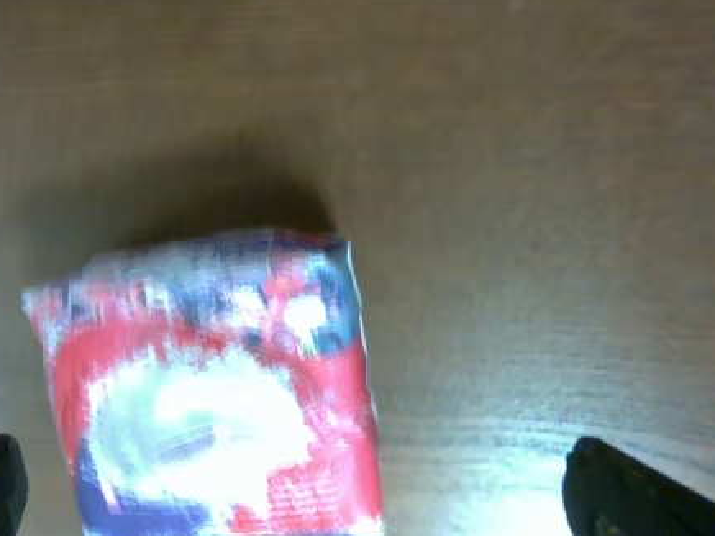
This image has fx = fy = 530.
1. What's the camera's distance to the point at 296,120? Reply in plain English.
The point at 296,120 sits about 232 mm away.
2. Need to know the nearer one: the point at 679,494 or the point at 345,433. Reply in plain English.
It looks like the point at 679,494 is nearer.
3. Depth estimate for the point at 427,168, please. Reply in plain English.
I'd estimate 237 mm.
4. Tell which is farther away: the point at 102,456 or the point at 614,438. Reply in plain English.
The farther one is the point at 614,438.
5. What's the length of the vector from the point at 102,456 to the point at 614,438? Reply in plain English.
They're about 229 mm apart.
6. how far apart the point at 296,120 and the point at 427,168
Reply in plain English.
It's about 61 mm.
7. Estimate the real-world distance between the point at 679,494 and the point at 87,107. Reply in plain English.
approx 246 mm
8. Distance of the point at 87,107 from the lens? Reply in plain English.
It's 228 mm away.
